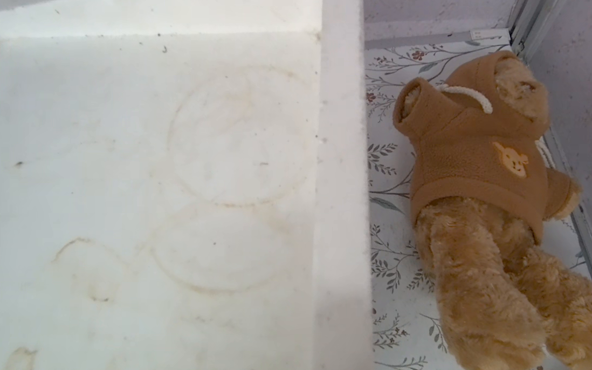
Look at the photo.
Q: does the spot at pixel (x=336, y=19) sit further than 2 inches away from the lens
A: yes
Q: does the spot at pixel (x=288, y=64) sit further than 9 inches away from the lens
A: no
Q: does the spot at pixel (x=473, y=172) sit further than 20 inches away from the lens
A: no
